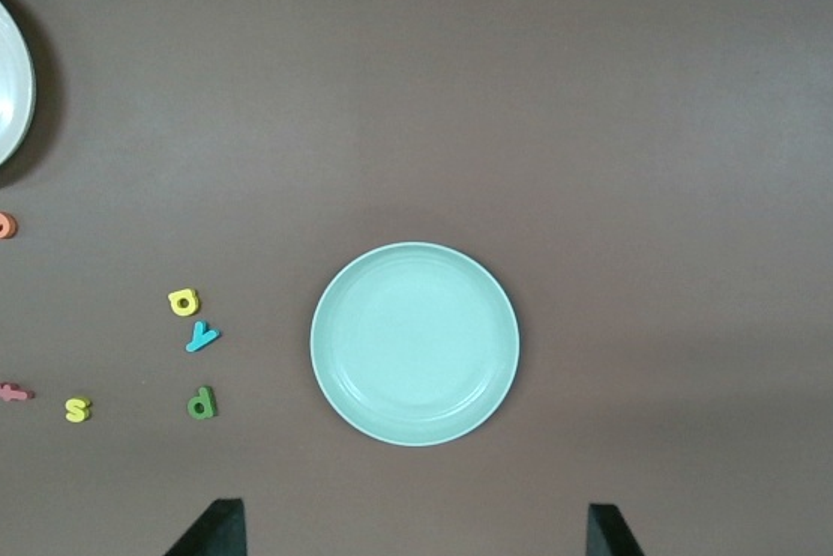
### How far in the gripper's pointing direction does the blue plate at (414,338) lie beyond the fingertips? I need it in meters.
0.408 m

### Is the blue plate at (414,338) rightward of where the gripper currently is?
no

